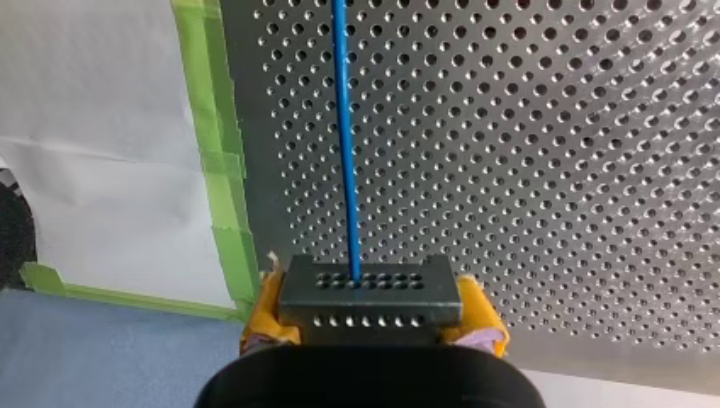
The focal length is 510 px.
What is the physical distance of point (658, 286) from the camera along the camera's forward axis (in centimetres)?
45.8

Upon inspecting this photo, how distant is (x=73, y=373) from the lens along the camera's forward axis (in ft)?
2.524

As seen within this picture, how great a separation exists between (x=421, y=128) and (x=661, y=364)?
348 mm

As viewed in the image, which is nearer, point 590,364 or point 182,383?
point 590,364

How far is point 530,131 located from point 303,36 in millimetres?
189

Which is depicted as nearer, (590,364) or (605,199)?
(605,199)

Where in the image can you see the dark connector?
(371, 286)

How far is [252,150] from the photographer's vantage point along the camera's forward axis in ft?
1.520

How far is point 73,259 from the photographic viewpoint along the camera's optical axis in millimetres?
632

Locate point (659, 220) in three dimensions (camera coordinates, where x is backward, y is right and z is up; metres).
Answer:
(-0.418, 0.242, -0.001)

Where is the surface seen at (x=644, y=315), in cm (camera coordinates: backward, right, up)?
(-48.1, 26.4, -9.1)

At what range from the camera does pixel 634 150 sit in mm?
388

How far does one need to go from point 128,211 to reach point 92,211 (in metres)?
0.052

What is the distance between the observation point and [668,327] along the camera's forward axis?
1.607ft

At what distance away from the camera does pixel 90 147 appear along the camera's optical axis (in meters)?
0.520

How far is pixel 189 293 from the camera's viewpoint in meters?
0.615

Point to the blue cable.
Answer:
(343, 128)

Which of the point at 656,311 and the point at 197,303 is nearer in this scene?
the point at 656,311

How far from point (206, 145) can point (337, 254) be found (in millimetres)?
164
